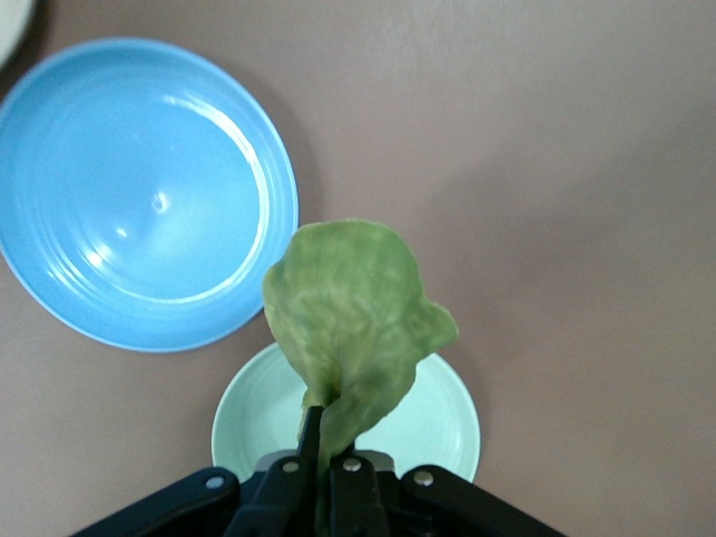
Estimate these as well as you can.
| the mint plate at (441, 415) depth estimate (cm) | 32.0 |
| nearer item, pixel (64, 293) vs the leaf at (346, 313) | leaf at (346, 313) |
| pixel (433, 270) observed depth (cm) | 31.4 |
| true distance the mint plate at (441, 415) to the leaf at (346, 313) (cm) | 20.8 |
| closer to camera (pixel (291, 73) vs pixel (191, 484)) | pixel (191, 484) |
| lens-to-pixel (575, 299) distance (cm) | 32.1 |
| pixel (527, 473) z distance from camera (cm) | 35.3 |
